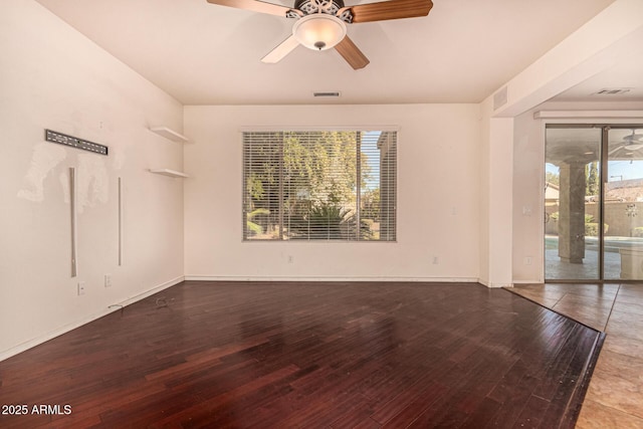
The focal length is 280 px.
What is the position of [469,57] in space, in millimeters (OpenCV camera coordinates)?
(1612, -1705, 3059)

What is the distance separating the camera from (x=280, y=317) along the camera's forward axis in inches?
115

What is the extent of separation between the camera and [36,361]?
6.75 feet

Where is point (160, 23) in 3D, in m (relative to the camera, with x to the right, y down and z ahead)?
(-1.45, -1.72, 2.53)

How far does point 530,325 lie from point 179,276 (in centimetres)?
461

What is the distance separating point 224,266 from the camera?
179 inches

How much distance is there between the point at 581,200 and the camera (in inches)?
173

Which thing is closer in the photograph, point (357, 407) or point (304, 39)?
point (357, 407)

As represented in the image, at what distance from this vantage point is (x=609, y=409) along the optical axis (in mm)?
1601

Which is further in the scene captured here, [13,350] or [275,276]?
[275,276]

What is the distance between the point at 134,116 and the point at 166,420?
3.37m

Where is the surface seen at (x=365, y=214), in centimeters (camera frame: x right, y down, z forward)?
(71, 0, 459)

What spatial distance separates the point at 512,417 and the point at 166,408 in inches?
75.0

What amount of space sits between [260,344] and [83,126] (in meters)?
2.70

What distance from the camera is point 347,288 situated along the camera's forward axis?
4086 mm

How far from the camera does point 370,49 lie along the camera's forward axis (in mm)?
2910

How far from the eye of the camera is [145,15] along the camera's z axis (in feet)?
7.97

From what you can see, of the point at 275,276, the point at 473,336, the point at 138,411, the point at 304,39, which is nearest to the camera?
the point at 138,411

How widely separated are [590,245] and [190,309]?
5.88 m

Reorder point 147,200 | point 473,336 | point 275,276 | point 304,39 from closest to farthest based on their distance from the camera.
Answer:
point 304,39, point 473,336, point 147,200, point 275,276

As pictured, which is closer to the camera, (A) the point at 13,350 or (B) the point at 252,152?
(A) the point at 13,350

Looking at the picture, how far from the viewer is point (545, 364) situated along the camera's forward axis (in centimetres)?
206

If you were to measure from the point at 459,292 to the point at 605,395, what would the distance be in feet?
7.13
